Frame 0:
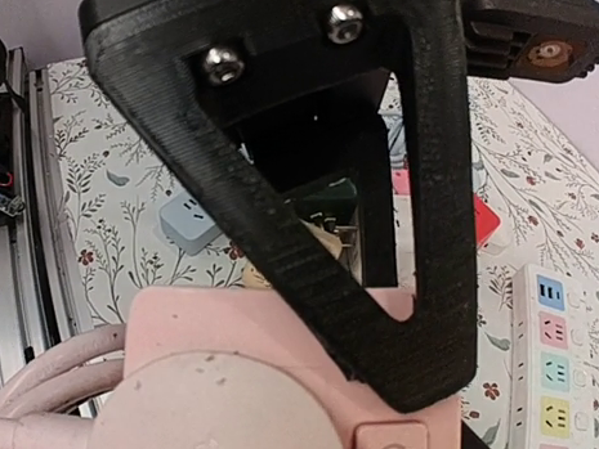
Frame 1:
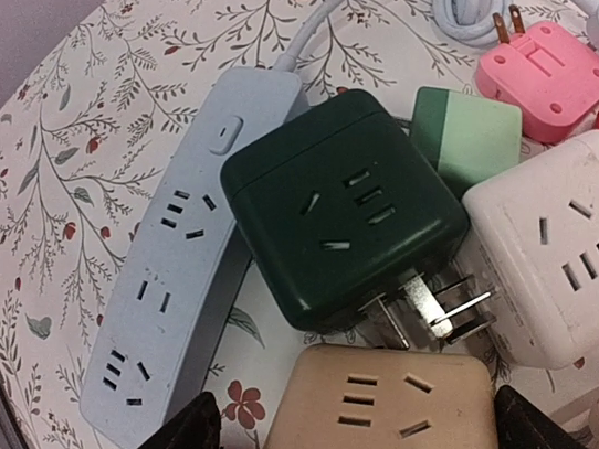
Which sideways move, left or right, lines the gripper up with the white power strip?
Left.

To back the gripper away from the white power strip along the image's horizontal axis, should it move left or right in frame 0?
Left.

